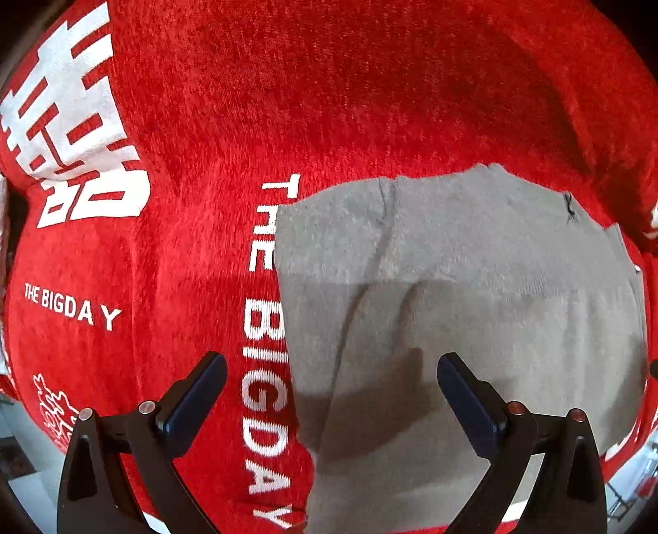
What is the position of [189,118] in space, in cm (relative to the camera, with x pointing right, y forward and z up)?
(-13.0, 17.1, 14.8)

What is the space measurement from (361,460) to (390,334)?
0.08 meters

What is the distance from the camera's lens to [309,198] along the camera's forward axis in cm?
17.6

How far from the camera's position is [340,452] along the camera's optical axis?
0.423 feet

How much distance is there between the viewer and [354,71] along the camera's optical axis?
13.4cm

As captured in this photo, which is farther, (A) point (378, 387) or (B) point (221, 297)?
(B) point (221, 297)

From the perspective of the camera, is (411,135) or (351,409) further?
(411,135)

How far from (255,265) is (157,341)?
113 mm

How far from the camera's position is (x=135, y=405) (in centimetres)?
16.5

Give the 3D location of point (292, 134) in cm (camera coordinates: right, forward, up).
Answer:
(-3.3, 18.8, 12.4)

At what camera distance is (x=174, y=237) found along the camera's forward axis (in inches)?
8.05

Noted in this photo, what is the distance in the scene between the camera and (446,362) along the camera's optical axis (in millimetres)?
102

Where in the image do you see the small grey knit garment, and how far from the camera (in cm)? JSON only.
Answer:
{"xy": [472, 296], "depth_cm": 15.0}

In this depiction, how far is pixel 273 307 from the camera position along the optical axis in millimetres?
165

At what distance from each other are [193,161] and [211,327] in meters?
0.16

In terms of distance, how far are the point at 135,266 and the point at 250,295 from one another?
0.455 feet

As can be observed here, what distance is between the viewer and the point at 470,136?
0.548 feet
